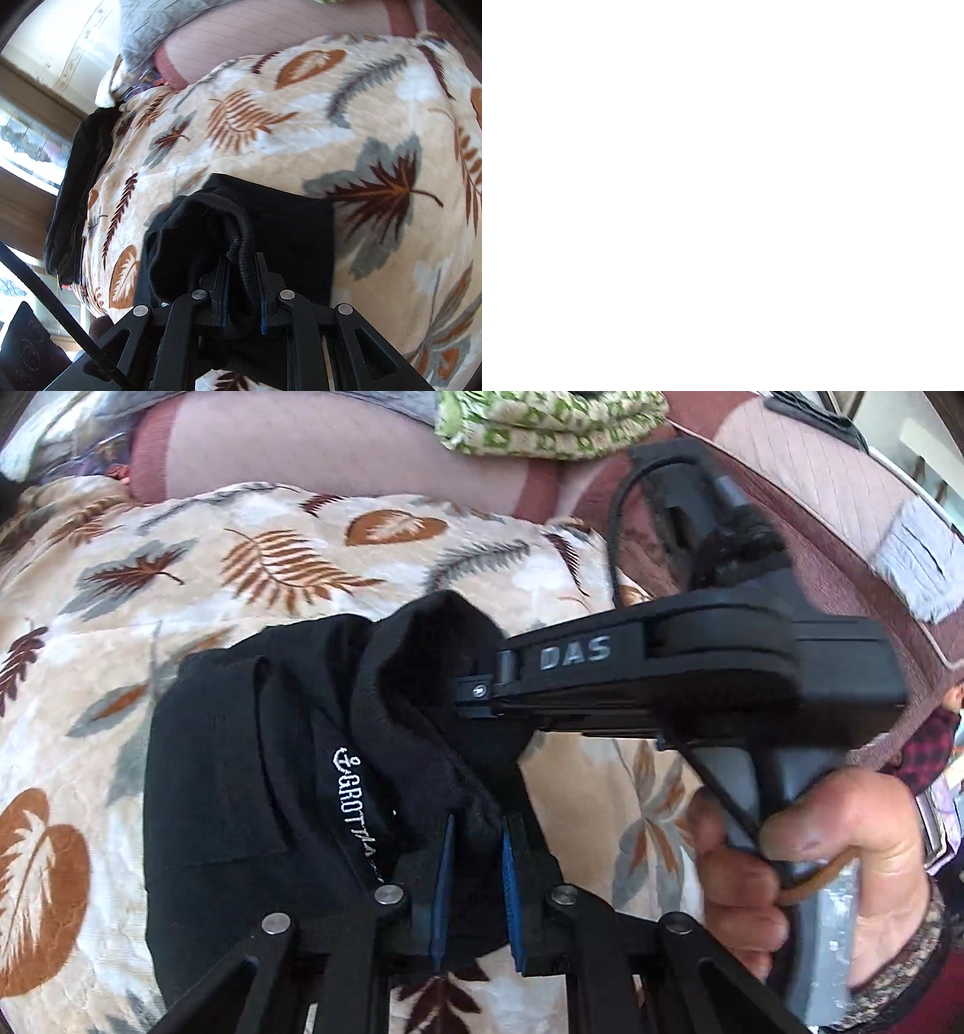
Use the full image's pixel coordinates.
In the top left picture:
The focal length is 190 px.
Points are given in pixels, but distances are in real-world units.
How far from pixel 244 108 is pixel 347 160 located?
18.6 cm

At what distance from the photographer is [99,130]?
59.1 cm

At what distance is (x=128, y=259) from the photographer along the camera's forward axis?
289mm

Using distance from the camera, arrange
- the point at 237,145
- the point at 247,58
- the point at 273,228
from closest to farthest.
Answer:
the point at 273,228 < the point at 237,145 < the point at 247,58

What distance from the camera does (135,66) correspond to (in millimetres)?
469

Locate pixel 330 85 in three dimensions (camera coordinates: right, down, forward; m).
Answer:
(0.133, -0.166, 0.228)

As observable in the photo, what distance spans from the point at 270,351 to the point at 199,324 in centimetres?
7.5

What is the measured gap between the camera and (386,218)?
13.8cm

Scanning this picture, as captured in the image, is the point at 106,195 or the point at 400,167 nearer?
the point at 400,167

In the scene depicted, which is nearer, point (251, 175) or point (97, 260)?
point (251, 175)

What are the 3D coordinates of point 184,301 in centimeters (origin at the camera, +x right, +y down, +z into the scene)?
(-2.3, 4.3, 6.6)

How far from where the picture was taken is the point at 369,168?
0.540 ft

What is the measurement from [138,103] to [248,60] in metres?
0.421

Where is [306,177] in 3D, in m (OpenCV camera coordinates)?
(0.071, -0.020, 0.197)

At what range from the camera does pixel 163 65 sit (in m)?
0.477

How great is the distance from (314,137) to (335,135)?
26 millimetres

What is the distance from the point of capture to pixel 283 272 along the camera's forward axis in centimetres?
13.1

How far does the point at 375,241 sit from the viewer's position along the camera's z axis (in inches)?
5.36

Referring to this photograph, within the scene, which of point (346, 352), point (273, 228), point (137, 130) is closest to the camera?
point (346, 352)

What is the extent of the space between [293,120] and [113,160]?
22.12 inches

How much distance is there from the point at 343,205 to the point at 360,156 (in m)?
0.060

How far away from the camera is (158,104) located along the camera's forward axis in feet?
1.741

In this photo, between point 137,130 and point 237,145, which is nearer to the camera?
point 237,145
